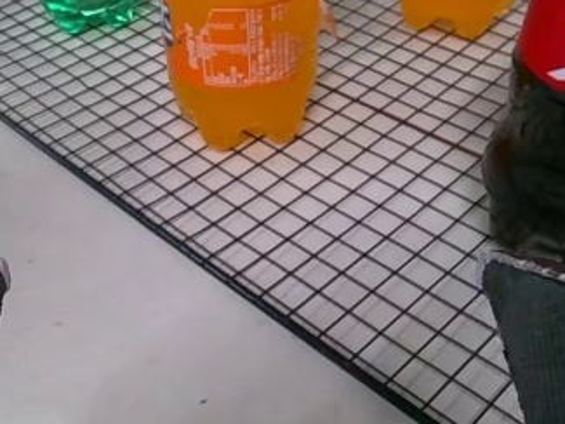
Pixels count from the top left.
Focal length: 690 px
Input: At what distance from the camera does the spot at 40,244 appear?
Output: approximately 24.9 cm
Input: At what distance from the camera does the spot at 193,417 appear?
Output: approximately 19.6 cm
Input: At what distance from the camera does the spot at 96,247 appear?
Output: approximately 24.8 cm
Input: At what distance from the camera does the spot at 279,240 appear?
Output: approximately 25.0 cm
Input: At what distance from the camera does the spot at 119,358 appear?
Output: approximately 21.1 cm
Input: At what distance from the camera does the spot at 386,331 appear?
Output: approximately 22.0 cm
